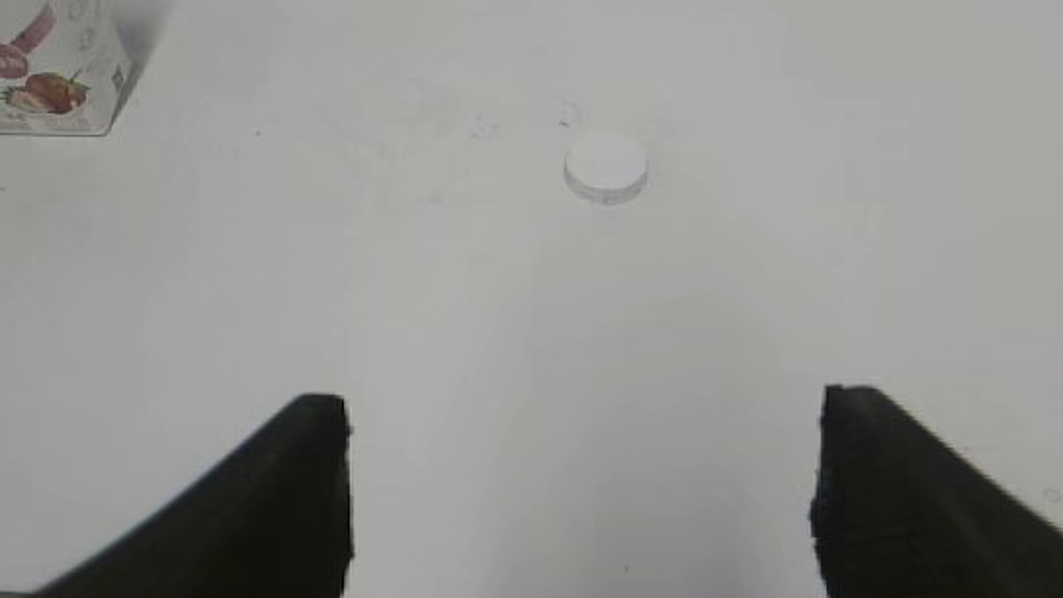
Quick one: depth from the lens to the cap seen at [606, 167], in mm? 443 millimetres
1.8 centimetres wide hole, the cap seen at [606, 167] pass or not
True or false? false
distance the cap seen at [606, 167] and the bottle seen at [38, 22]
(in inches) 9.5 inches
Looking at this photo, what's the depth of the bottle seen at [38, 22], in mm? 392 millimetres
